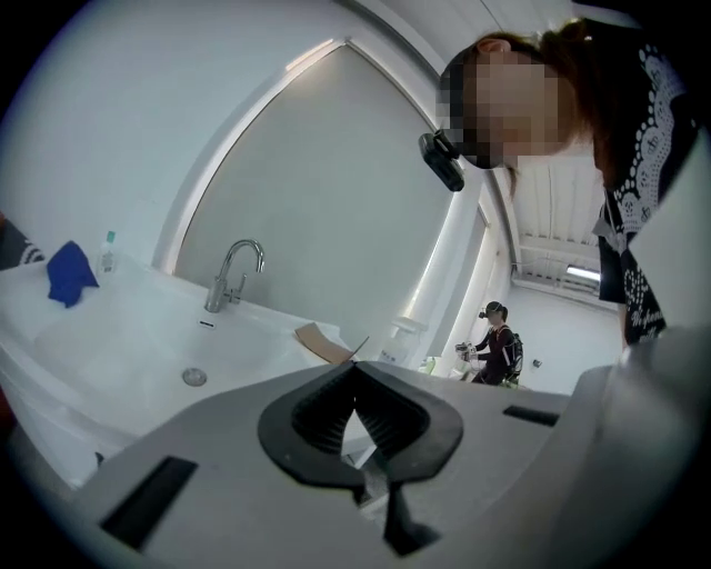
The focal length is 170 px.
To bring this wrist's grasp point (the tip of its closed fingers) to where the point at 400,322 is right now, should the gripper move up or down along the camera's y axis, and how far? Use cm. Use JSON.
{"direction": "down", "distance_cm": 4.7}

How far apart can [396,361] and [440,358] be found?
7.075 feet

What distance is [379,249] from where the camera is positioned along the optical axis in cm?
107.9

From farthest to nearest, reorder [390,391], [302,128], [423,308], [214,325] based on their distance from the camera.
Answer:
[423,308] → [302,128] → [214,325] → [390,391]

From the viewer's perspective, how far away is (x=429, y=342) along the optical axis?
4.594ft

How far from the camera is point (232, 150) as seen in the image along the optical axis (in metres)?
0.525

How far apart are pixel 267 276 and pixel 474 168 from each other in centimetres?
222.6

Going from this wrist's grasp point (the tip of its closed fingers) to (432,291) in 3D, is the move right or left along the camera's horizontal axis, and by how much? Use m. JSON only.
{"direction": "right", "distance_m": 0.675}

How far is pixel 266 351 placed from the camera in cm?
45.7

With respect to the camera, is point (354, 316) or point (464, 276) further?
point (464, 276)

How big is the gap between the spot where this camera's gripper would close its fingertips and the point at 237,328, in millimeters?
521

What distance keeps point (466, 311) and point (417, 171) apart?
1.859 metres

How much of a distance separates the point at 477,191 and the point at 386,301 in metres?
1.540

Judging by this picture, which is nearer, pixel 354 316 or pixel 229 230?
pixel 229 230

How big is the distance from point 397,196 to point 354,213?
0.380 metres

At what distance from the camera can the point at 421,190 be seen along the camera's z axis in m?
1.181

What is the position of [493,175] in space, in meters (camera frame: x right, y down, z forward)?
(1.701, -1.295, 1.481)

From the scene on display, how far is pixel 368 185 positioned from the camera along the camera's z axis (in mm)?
923

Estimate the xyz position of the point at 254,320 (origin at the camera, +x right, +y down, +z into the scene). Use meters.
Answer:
(-0.343, 0.137, 0.529)

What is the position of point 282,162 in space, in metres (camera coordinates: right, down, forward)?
(-0.331, -0.555, 0.656)

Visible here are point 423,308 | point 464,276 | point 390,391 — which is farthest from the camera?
point 464,276

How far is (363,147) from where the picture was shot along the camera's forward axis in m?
0.845

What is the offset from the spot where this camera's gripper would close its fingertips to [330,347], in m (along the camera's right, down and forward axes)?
(-0.094, 0.191, 0.486)

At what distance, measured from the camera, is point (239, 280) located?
2.204 ft

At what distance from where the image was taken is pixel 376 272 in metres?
1.108

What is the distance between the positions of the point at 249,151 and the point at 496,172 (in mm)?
2300
